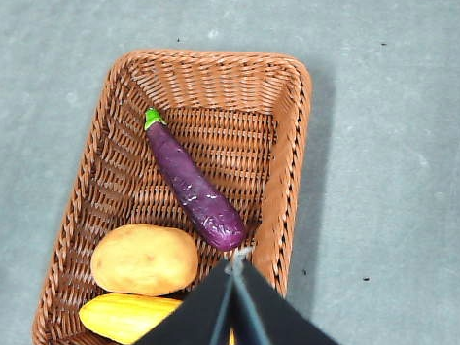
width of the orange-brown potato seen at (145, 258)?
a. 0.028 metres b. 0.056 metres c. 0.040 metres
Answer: b
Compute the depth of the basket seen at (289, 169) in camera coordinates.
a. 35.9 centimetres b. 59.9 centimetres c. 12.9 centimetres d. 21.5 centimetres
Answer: a
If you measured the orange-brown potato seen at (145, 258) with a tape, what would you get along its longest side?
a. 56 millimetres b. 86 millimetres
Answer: b
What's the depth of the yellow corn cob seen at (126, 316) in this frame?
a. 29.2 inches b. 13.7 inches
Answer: b
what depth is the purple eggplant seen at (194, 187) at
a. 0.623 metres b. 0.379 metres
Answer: b
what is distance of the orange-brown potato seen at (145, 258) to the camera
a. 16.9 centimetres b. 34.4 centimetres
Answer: b
